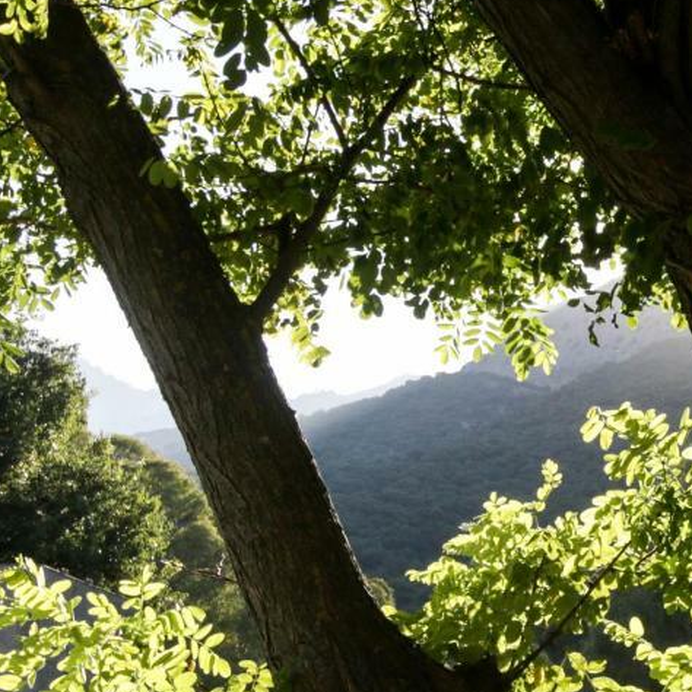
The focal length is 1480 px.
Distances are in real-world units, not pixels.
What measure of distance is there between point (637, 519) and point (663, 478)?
0.43ft

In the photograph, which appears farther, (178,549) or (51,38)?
(178,549)

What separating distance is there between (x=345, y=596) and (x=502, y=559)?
92 cm

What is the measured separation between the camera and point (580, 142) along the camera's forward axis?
3178mm

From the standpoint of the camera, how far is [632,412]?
389 centimetres

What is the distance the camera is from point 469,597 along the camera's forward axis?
381 centimetres

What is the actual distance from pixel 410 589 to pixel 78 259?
116 ft

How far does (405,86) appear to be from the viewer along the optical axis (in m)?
4.69

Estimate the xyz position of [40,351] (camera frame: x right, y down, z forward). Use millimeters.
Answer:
(-6048, 109, 29491)

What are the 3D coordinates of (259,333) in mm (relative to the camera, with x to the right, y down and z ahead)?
(-203, -28, 3478)

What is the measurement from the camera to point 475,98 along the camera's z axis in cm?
523

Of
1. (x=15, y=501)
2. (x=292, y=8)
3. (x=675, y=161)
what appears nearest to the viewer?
(x=675, y=161)

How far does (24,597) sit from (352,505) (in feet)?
156

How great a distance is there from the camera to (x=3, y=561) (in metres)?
21.6

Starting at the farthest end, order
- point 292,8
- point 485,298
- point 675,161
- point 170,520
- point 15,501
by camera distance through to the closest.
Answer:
point 170,520, point 15,501, point 485,298, point 292,8, point 675,161

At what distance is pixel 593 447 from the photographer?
50.9 meters

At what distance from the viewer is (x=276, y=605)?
318 centimetres

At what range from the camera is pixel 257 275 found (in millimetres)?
5444

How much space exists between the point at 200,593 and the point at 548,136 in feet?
94.4

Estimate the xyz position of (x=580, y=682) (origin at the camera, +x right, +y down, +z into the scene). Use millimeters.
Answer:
(644, 924, 4031)

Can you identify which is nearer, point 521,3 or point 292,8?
point 521,3

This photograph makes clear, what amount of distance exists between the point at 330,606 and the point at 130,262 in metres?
0.95
